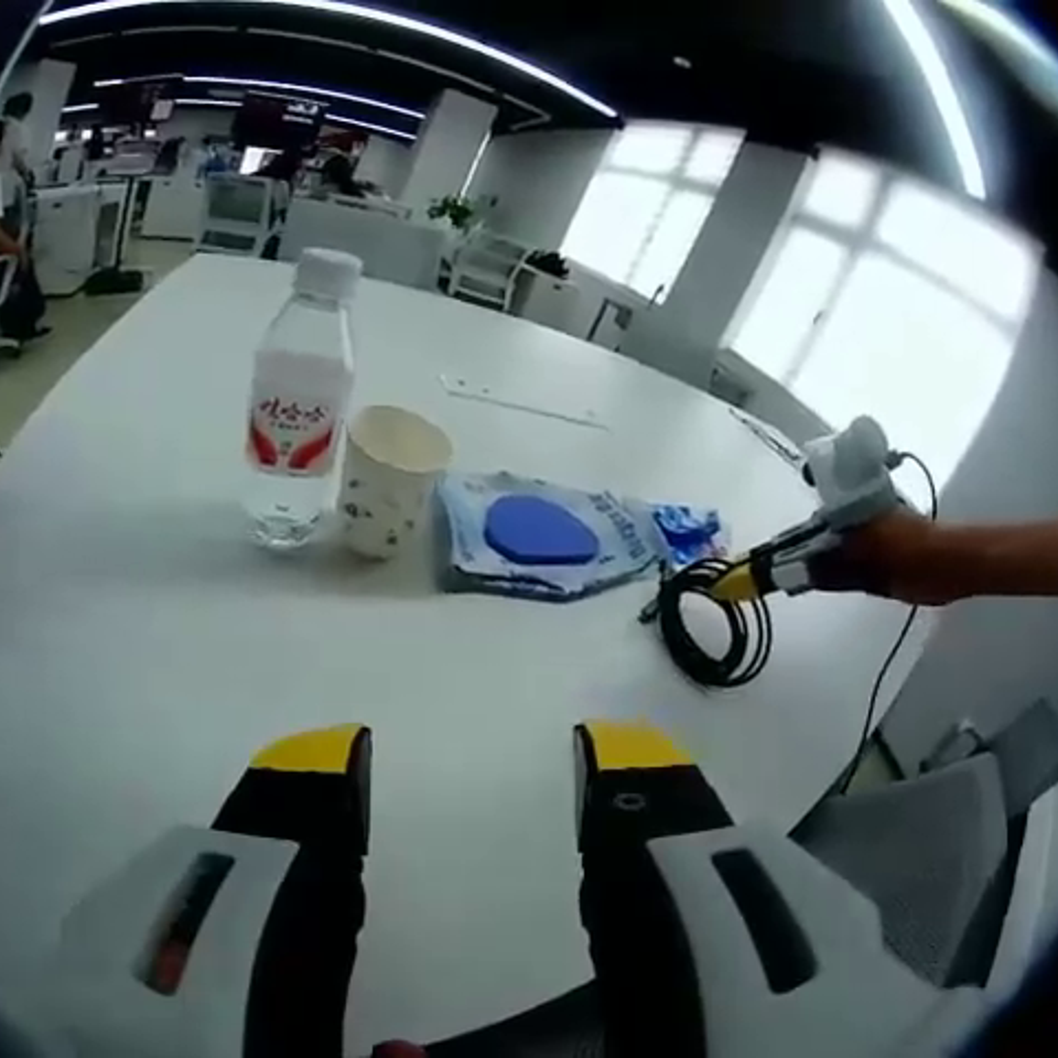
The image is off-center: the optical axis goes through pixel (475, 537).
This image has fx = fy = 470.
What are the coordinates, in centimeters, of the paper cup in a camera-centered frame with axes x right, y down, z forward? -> (-4.6, -2.5, 25.0)
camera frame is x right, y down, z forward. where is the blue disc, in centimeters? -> (5.0, 0.7, 36.8)
